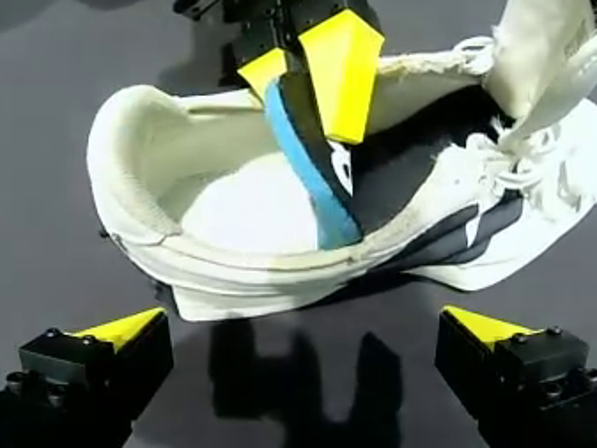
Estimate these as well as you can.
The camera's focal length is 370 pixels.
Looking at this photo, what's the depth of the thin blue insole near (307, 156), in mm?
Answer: 108 mm
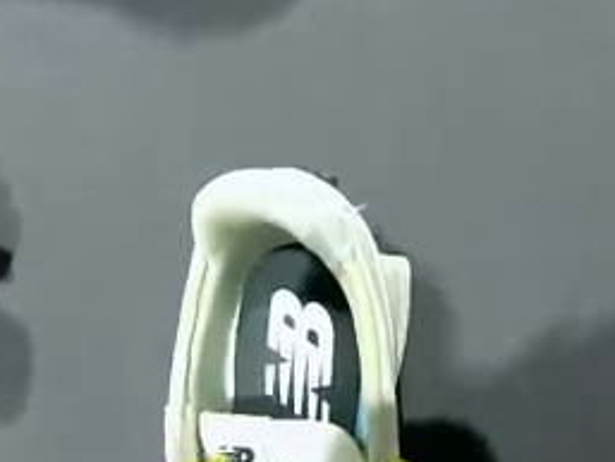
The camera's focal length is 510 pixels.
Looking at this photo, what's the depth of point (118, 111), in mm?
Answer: 313 mm
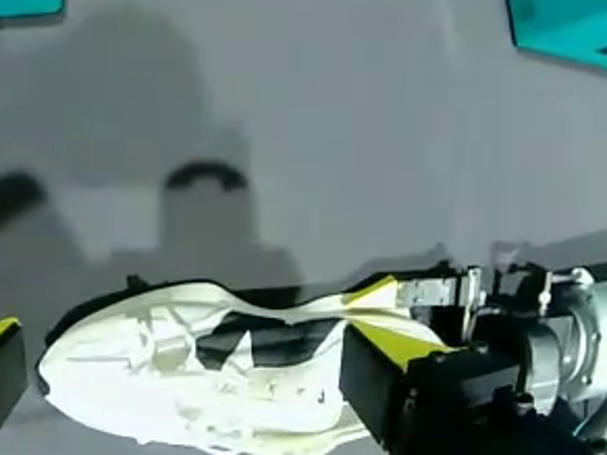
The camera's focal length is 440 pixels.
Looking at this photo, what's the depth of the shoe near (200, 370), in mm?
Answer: 256 mm
